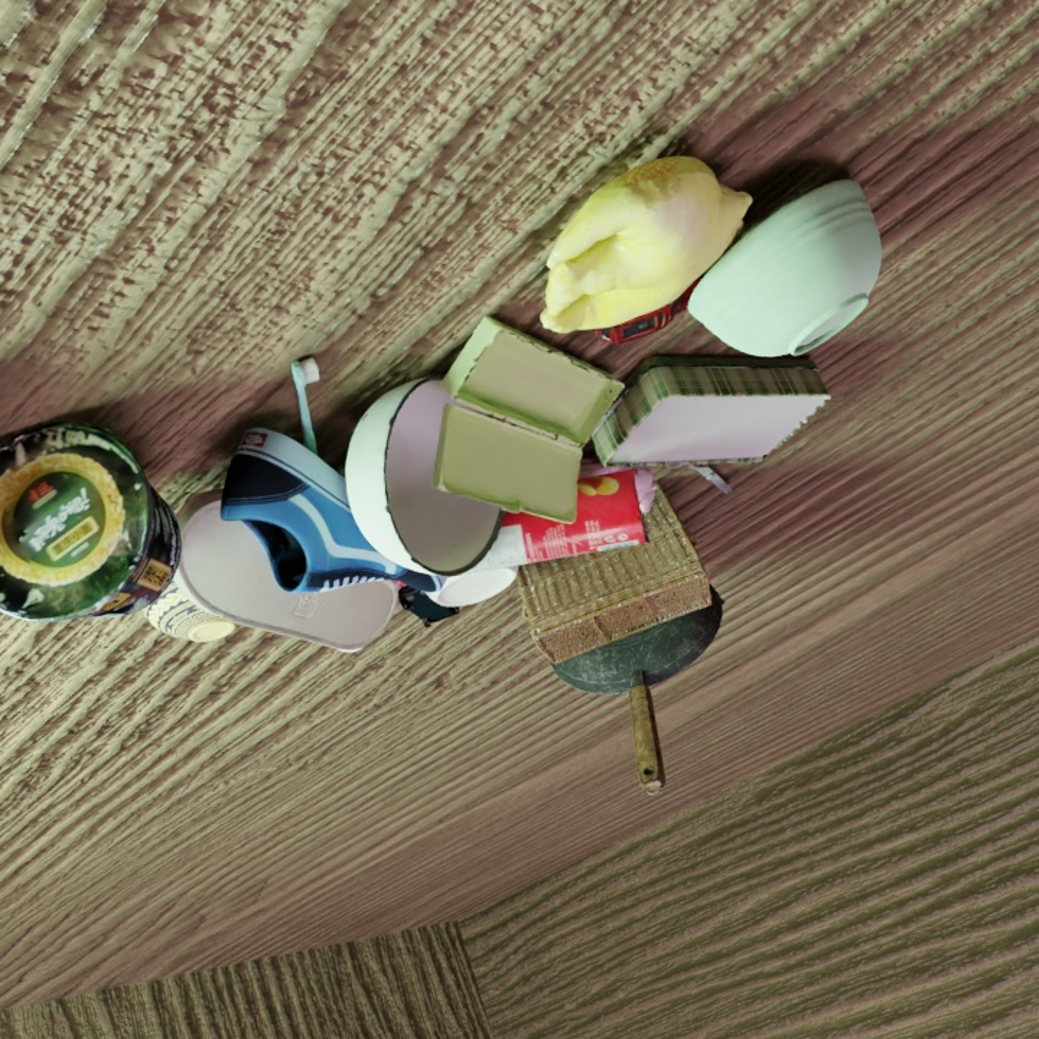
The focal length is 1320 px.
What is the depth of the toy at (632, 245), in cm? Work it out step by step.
Opposite edges: (547, 330), (710, 167)
Real size across the view ≈ 15.5 cm
Apparent size = √((710 - 547)² + (330 - 167)²) = 231 px
Distance from the camera = focal length × real size / apparent size = 1320 × 15.5 / 231 = 88.6 cm
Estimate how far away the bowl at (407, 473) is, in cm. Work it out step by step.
Opposite edges: (380, 396), (461, 574)
Real size across the view ≈ 15.0 cm
Apparent size = √((461 - 380)² + (574 - 396)²) = 196 px
Distance from the camera = focal length × real size / apparent size = 1320 × 15.0 / 196 = 101.0 cm
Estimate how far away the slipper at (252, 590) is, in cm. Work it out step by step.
Opposite edges: (181, 530), (385, 630)
Real size across the view ≈ 19.4 cm
Apparent size = √((385 - 181)² + (630 - 530)²) = 227 px
Distance from the camera = focal length × real size / apparent size = 1320 × 19.4 / 227 = 112.8 cm
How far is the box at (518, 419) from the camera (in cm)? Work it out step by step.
Opposite edges: (543, 341), (484, 502)
Real size across the view ≈ 13.5 cm
Apparent size = √((543 - 484)² + (502 - 341)²) = 171 px
Distance from the camera = focal length × real size / apparent size = 1320 × 13.5 / 171 = 104.2 cm
